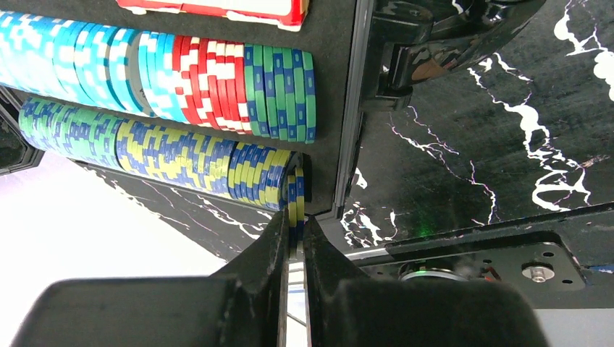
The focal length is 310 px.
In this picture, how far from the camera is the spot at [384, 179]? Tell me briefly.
Looks like 21.9 centimeters.

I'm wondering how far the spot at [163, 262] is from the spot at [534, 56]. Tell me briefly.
Around 43.4 centimeters.

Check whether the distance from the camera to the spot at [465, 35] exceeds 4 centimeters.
yes

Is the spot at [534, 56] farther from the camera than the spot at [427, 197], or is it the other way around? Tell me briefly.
The farther one is the spot at [427, 197].

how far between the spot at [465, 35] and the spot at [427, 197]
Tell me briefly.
The distance is about 13.3 centimeters.

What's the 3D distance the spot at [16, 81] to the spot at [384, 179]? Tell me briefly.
Looks like 21.0 centimeters.

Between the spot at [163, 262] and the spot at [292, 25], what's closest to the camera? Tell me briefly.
The closer one is the spot at [292, 25].

